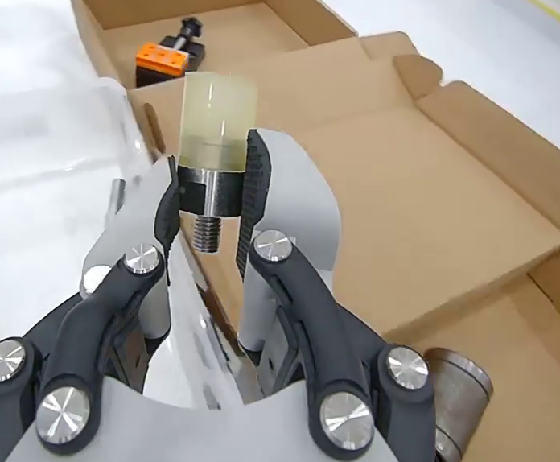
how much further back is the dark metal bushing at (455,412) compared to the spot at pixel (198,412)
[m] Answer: 0.234 meters
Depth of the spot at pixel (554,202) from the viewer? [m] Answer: 0.387 meters
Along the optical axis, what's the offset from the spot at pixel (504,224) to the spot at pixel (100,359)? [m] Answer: -0.310 meters
